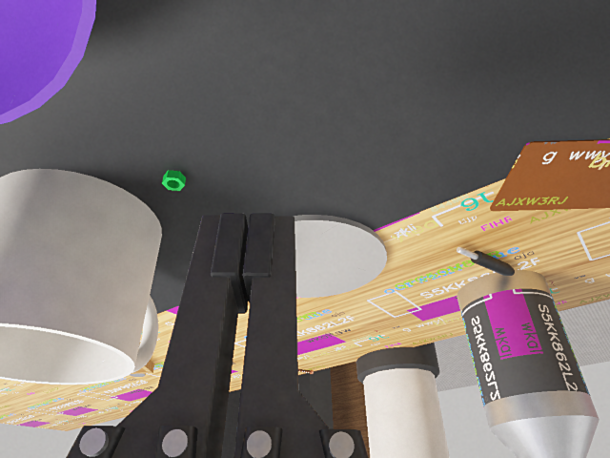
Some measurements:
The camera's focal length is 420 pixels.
the mug @ (74, 279) compared to the nut @ (173, 180), nearer - the mug
farther object (the plug @ (488, 261) | pixel (226, 8)) - the plug @ (488, 261)
direct distance the mug @ (74, 279)–the bottle @ (526, 367) - 26.5 centimeters
proximity winner pixel (58, 154) vs the bottle @ (526, 367) - pixel (58, 154)
measured depth of the card @ (558, 176) - 21.9 centimeters
